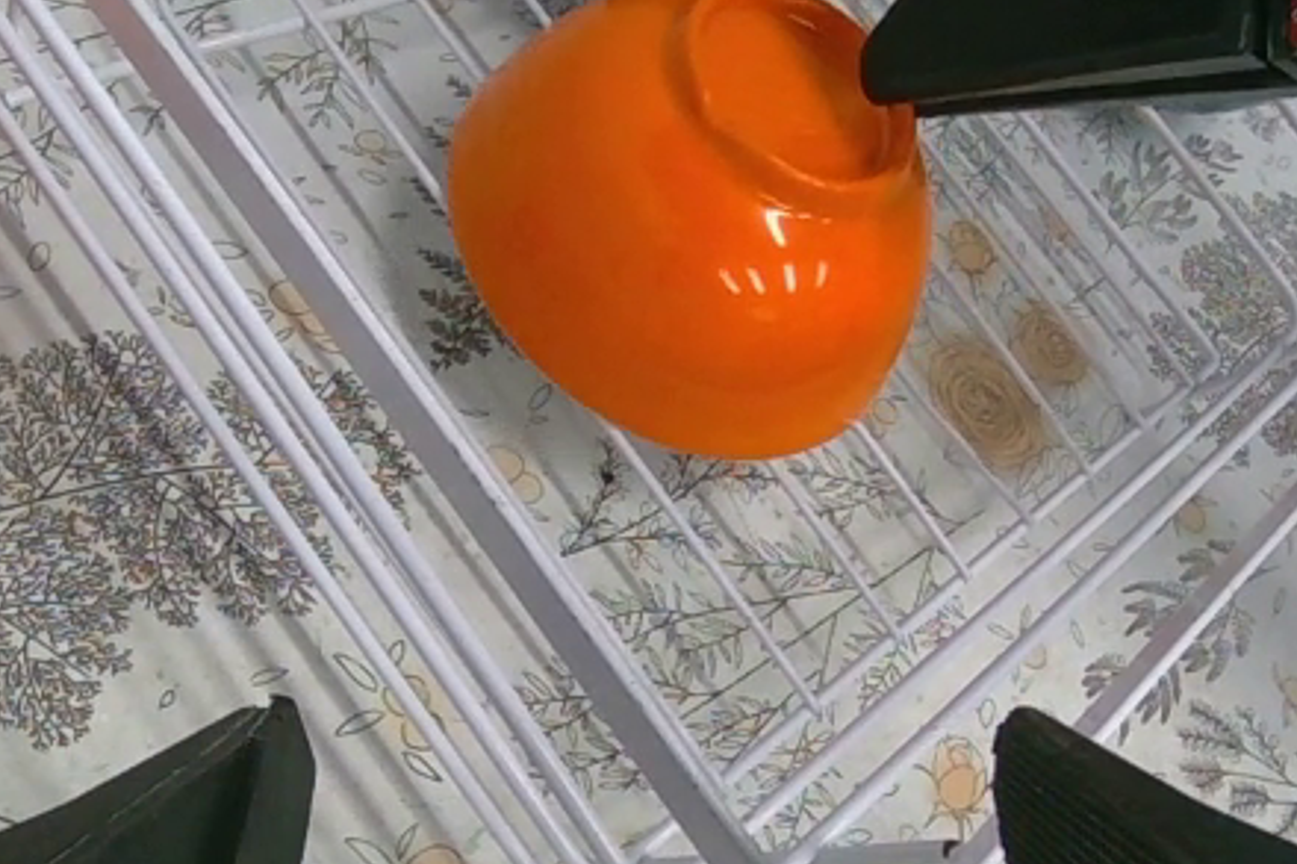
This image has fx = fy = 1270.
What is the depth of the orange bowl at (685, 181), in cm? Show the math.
True size ≈ 10.2 cm
Edges: (577, 12), (836, 431)
Size in pixels = sqrt((836 - 577)^2 + (431 - 12)^2) = 493 px
Distance = focal length * true size / size in pixels = 1270 * 10.2 / 493 = 26.3 cm
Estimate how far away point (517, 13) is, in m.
0.35
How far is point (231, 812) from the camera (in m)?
0.12
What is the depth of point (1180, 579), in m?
0.38
